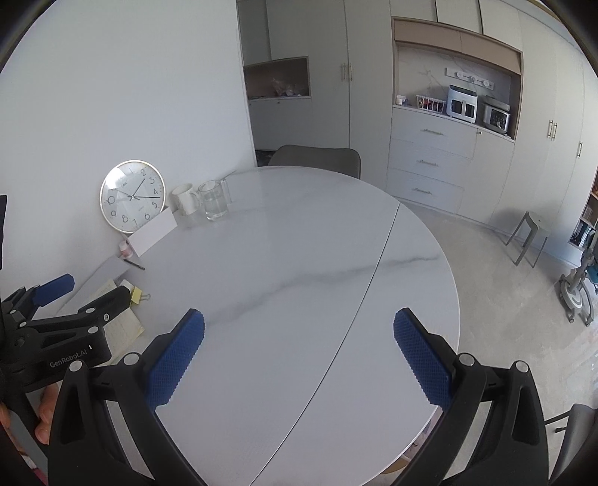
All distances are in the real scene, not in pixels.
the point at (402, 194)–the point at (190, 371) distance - 2288 mm
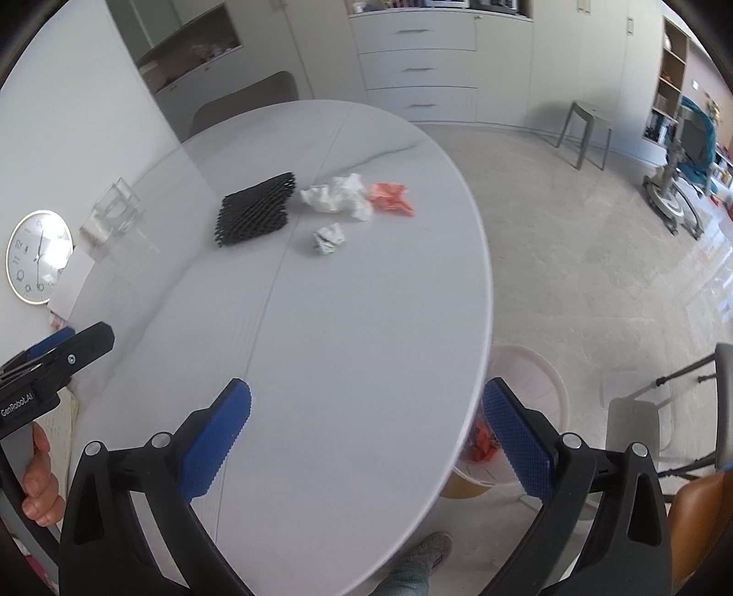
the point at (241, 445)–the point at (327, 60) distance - 2170 mm
